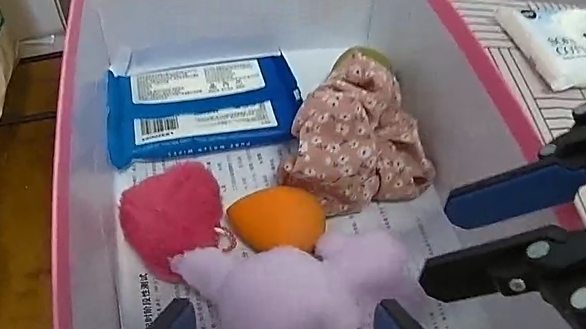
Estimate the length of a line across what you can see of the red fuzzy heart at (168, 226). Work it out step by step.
True span ~ 5.5 cm
Endpoints: (130, 246), (221, 201)
Apparent span = sqrt((221 - 130)**2 + (246 - 201)**2) = 102 px
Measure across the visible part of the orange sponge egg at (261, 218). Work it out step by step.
True span ~ 5.2 cm
Endpoints: (227, 218), (325, 219)
Apparent span = sqrt((325 - 227)**2 + (219 - 218)**2) = 98 px
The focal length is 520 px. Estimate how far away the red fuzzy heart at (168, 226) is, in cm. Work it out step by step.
Depth = focal length * true span / apparent span = 520 * 5.5 / 102 = 28.0 cm
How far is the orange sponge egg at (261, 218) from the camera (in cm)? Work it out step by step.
Depth = focal length * true span / apparent span = 520 * 5.2 / 98 = 27.6 cm
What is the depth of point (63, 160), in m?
0.198
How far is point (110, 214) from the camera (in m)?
0.279
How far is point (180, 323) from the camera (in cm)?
13.7
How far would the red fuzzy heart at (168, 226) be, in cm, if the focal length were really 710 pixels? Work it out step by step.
Depth = focal length * true span / apparent span = 710 * 5.5 / 102 = 38.3 cm
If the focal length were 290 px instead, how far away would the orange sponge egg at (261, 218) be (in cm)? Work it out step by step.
Depth = focal length * true span / apparent span = 290 * 5.2 / 98 = 15.4 cm
